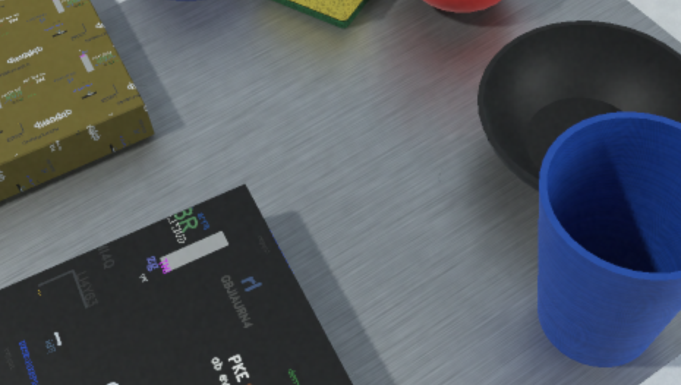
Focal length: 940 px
please estimate depth for the cup at column 633, row 221
Answer:
0.442 m, roughly.
Of the surface at column 50, row 31 and the book at column 122, row 369, which is a longer way from the camera?
Answer:
The surface at column 50, row 31 is deeper.
How do the surface at column 95, row 311 and the surface at column 293, row 110 compare, which is closer to the camera?
Answer:
I'd say the surface at column 95, row 311.
